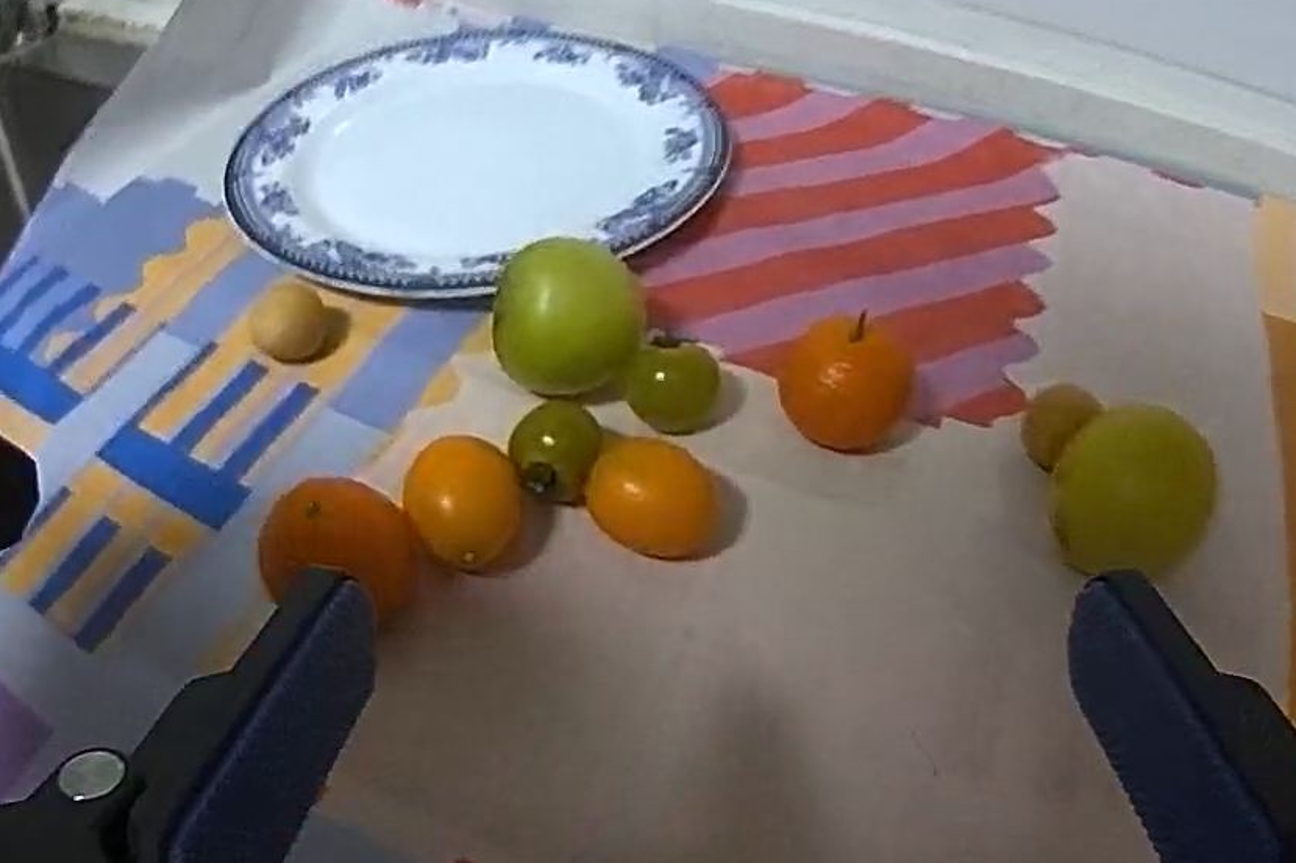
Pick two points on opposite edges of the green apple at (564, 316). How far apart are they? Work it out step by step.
Physical size ≈ 4.5 cm
Opposite edges: (494, 316), (644, 316)
Size in the image = 644 - 494 = 150 px
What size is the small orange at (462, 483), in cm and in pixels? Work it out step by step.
Physical size ≈ 3.6 cm
Opposite edges: (462, 434), (462, 570)
Size in the image = 570 - 434 = 136 px
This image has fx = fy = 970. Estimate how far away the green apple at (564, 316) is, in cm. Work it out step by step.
Distance = focal length × physical size / size in the image = 970 × 4.5 / 150 = 29.1 cm
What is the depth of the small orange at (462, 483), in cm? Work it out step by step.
Distance = focal length × physical size / size in the image = 970 × 3.6 / 136 = 25.7 cm
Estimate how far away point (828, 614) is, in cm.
24.6
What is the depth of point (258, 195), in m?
0.362
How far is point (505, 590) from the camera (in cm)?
24.6
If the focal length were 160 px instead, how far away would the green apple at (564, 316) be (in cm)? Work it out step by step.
Distance = focal length × physical size / size in the image = 160 × 4.5 / 150 = 4.8 cm
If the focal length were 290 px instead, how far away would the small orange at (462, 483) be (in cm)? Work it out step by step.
Distance = focal length × physical size / size in the image = 290 × 3.6 / 136 = 7.7 cm
